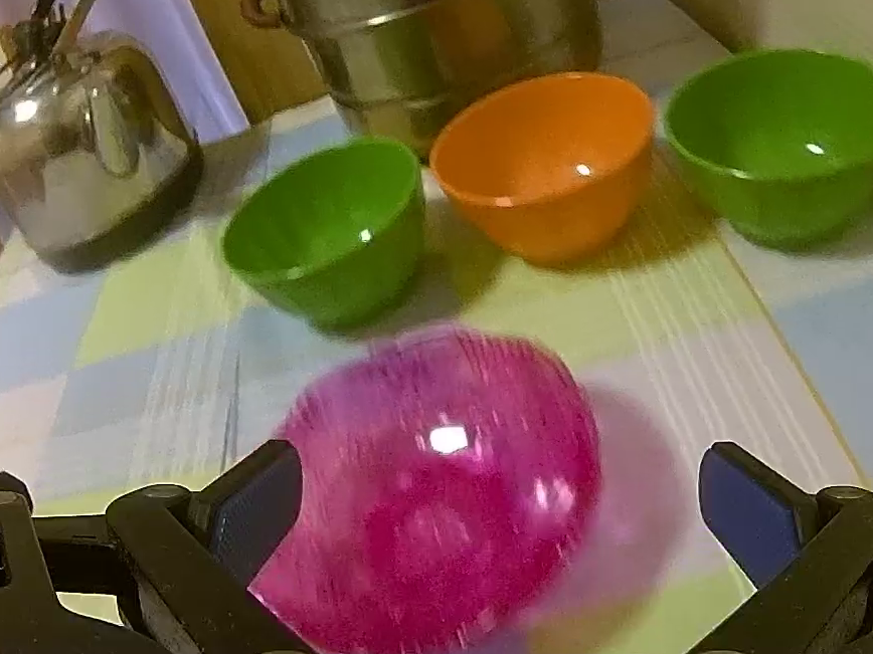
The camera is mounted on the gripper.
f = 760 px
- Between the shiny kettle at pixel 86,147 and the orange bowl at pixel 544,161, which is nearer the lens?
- the orange bowl
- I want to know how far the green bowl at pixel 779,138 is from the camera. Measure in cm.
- 47.5 cm
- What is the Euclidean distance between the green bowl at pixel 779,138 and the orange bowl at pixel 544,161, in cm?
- 16.7 cm
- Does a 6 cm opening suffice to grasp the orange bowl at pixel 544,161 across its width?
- nope
